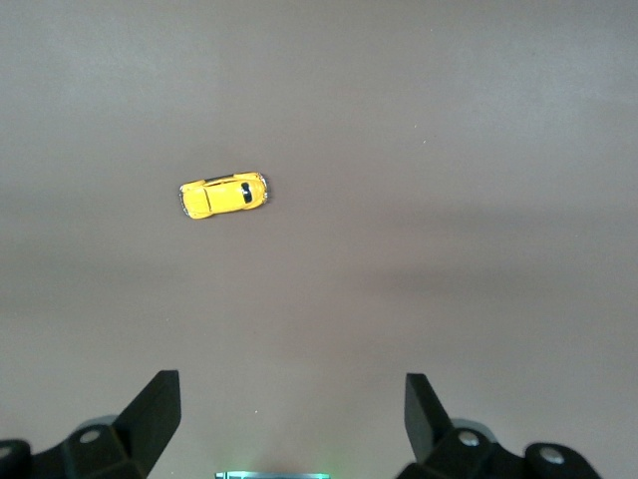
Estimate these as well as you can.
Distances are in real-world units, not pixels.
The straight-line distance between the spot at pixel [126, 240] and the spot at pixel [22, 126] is 18.5 centimeters.
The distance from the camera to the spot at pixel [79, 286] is 54.1 centimeters.
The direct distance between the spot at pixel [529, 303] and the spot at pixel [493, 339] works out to 7.6 centimeters.
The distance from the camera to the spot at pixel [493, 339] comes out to 58.6 centimeters.
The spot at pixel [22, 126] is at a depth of 47.8 centimeters.
